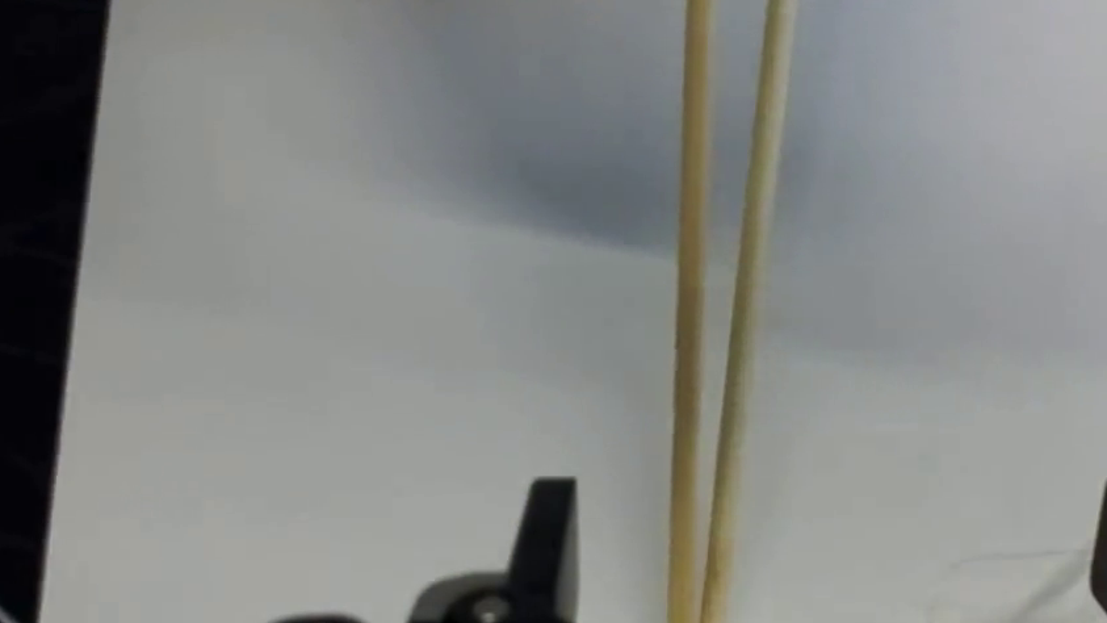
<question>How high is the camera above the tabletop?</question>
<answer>8.5 inches</answer>
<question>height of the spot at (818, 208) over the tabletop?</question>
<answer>0.0 inches</answer>
